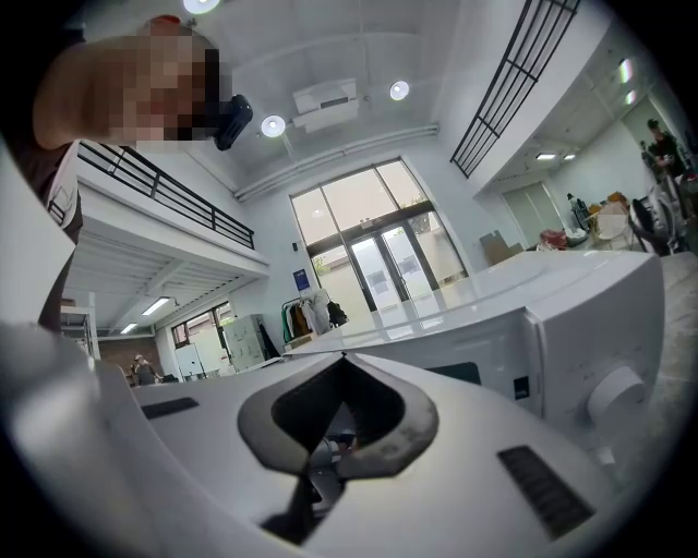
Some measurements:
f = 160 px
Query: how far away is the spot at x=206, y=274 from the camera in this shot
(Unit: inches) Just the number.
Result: 105.6
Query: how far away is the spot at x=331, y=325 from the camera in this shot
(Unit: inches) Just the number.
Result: 121.2
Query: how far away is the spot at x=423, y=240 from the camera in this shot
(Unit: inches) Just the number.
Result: 144.2
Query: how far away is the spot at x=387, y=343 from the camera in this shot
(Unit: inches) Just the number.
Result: 5.7
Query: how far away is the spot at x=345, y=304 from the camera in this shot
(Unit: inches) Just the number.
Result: 141.2
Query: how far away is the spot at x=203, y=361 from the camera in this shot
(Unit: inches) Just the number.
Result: 134.2
